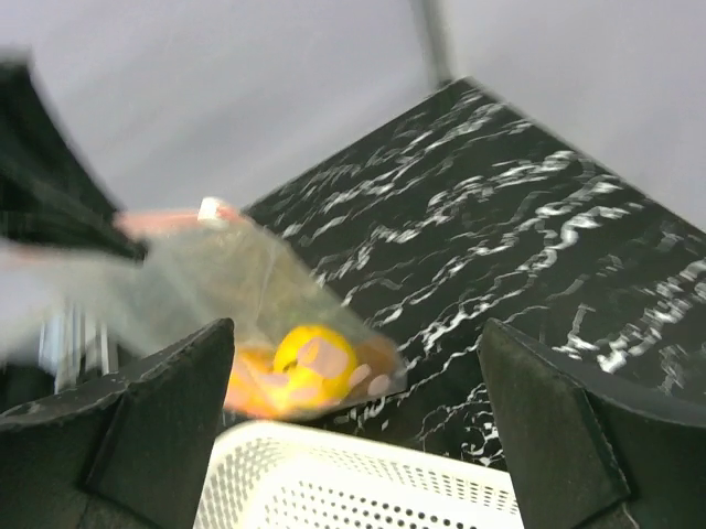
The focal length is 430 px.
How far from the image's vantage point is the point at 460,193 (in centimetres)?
61.7

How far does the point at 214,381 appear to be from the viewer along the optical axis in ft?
0.42

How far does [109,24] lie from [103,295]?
443 millimetres

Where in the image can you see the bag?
[255,310]

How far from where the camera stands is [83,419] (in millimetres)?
69

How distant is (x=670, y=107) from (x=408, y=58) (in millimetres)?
455

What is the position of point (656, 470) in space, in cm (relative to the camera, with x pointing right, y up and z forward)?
(4.2, -2.8, 6.0)

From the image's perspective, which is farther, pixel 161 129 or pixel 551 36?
pixel 161 129

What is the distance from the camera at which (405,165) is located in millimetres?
687

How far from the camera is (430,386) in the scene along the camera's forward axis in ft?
1.56

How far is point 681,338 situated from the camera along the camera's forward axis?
1.379 ft

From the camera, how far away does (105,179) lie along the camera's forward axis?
69.0cm

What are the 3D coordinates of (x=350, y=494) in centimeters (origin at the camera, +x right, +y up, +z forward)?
(-0.7, -22.8, 43.4)

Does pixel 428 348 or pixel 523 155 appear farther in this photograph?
pixel 523 155

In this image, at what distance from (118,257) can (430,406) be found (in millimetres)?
337

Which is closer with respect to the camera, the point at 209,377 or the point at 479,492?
the point at 209,377

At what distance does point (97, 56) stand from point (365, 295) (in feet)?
1.60

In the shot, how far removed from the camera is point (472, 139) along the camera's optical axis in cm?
67.0
